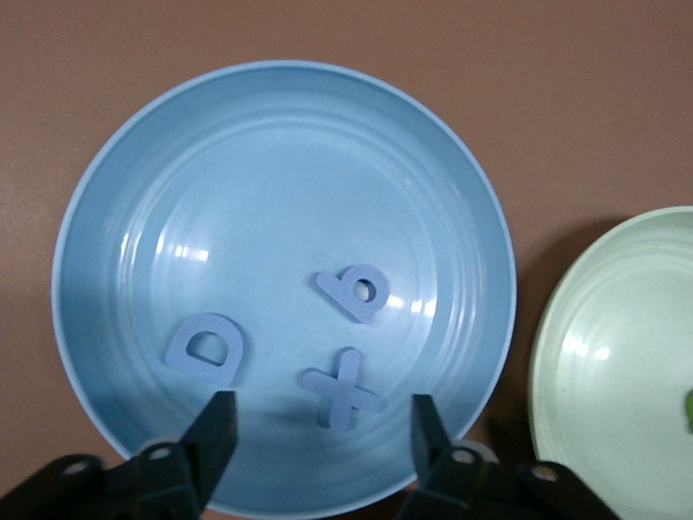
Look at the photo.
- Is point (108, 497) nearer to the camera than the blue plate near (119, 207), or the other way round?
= point (108, 497)
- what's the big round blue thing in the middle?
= a blue plate
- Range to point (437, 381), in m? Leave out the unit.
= 0.200
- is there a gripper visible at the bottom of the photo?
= yes, a black one
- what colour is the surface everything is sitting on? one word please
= brown
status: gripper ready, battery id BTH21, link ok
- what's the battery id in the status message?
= the battery id is BTH21.
